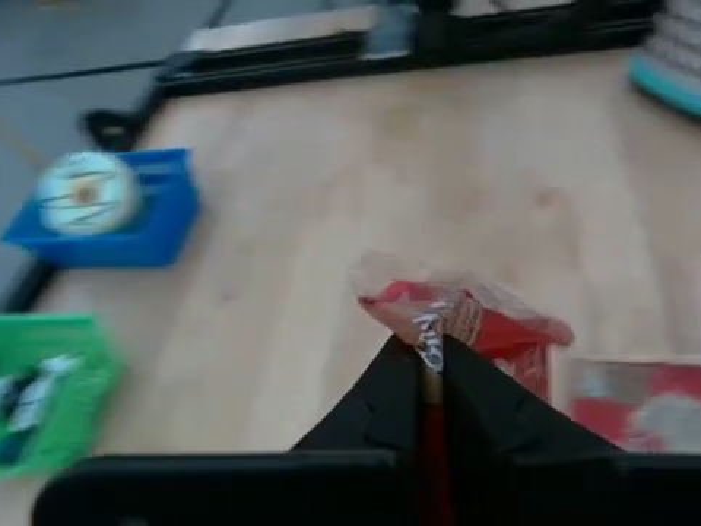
Q1. depth check: the spot at (339, 431) vs the spot at (529, 347), which is farther
Tell me briefly.
A1. The spot at (529, 347) is further.

Q2. I'm checking: the spot at (73, 50) further than 600cm from the camera?
A2. No.

Q3. what depth is the spot at (666, 300) at
Tell me briefly.
A3. The camera is 31.0cm from the spot at (666, 300).

Q4. Tell me the distance from the viewpoint to the spot at (533, 218). Tell me briefly.
A4. I'd say 38.1cm.

Q5. Tell me how far into the scene the spot at (139, 116) sits, measured from the camera. Tell me briefly.
A5. It's roughly 59.8cm from the lens.

Q6. Distance of the spot at (589, 323) from the lens? Tell me briefly.
A6. That's 31.5cm.

Q7. The spot at (589, 323) from the spot at (73, 50), distance? Tell me briefly.
A7. Around 343.4cm.

